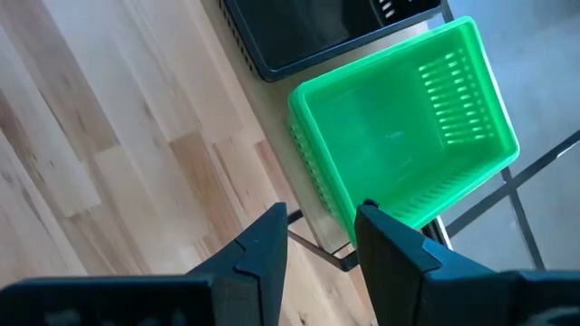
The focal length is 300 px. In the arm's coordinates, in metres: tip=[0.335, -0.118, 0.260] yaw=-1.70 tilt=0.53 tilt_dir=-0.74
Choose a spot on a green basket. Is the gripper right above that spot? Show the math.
Green basket: pixel (401, 129)
Where the gripper would land: (234, 191)
Error right in the picture ≈ 0.120 m
Error up in the picture ≈ 0.056 m
Picture right, in the arm's axes = (cos(yaw), sin(yaw)) = (cos(-1.70), sin(-1.70)) = (-0.129, -0.992)
Picture up, in the arm's axes = (-sin(yaw), cos(yaw)) = (0.992, -0.129)
Move = error right · picture right + error up · picture up = 0.120 · (-0.129, -0.992) + 0.056 · (0.992, -0.129) = (0.040, -0.126) m
Goal = tip + move = (0.335, -0.118) + (0.040, -0.126) = (0.375, -0.244) m
Distance to move = √(0.040² + (-0.126)²) = 0.132 m
Lined up (within 0.02 m)? 0.132 ≥ 0.02, so no
